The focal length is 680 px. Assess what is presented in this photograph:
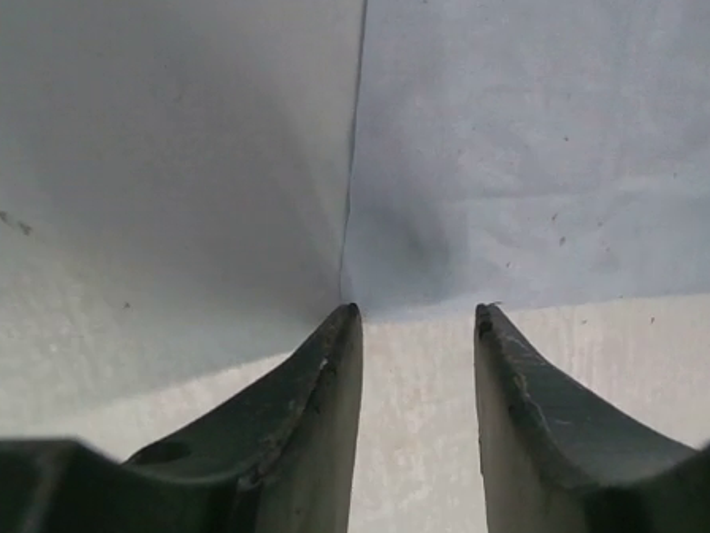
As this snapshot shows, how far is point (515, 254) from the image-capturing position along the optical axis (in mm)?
161

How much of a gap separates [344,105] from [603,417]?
0.252ft

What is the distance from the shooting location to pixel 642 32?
144 millimetres

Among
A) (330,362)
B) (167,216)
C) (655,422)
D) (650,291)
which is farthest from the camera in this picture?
(655,422)

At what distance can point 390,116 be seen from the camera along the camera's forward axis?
13.6cm

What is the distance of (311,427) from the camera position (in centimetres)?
8.7

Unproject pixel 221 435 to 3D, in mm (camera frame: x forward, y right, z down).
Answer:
(81, -15, 19)

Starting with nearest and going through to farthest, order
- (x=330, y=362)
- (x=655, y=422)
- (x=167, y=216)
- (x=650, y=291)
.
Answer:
1. (x=330, y=362)
2. (x=167, y=216)
3. (x=650, y=291)
4. (x=655, y=422)

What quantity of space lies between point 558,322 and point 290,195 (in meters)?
0.08

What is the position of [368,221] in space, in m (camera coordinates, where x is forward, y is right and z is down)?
(0.145, 0.003, -0.010)

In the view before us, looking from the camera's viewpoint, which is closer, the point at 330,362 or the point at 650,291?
the point at 330,362

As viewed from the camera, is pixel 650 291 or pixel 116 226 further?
pixel 650 291

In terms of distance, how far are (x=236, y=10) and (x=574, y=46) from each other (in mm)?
71

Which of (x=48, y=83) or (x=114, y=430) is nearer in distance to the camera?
(x=48, y=83)

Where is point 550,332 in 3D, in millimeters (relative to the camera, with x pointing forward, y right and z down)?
(176, 52, 17)

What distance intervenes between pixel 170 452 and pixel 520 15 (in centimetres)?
10.6

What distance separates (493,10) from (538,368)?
0.07 m

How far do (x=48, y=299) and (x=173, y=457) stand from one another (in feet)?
0.23

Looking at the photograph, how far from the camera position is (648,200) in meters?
0.17

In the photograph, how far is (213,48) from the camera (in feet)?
0.40

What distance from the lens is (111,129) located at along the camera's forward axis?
0.399 feet

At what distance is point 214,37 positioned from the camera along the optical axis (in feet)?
0.39

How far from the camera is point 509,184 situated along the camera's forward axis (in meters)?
0.15
